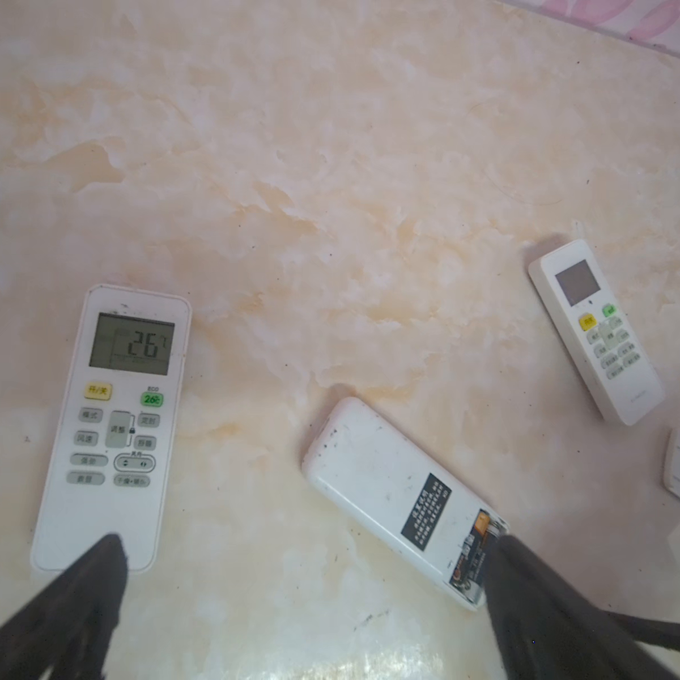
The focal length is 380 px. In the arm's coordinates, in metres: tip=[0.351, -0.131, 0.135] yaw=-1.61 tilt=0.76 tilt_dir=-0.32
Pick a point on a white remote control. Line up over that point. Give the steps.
White remote control: at (121, 398)
Spot straight below the gripper: (241, 497)
Gap right in the image: about -0.065 m
Gap up in the image: about 0.047 m
Image right, in the arm's axes = (cos(yaw), sin(yaw)) = (cos(-1.61), sin(-1.61)) = (-0.039, -0.999)
Image up, in the arm's axes = (-sin(yaw), cos(yaw)) = (0.999, -0.039)
Move = gap right * image right + gap up * image up = -0.065 * (-0.039, -0.999) + 0.047 * (0.999, -0.039) = (0.049, 0.063) m
Goal = tip + move = (0.351, -0.131) + (0.049, 0.063) = (0.400, -0.068) m
Length of the move = sqrt(0.049^2 + 0.063^2) = 0.080 m
Lined up to begin with (within 0.02 m)? 0.080 >= 0.02, so no
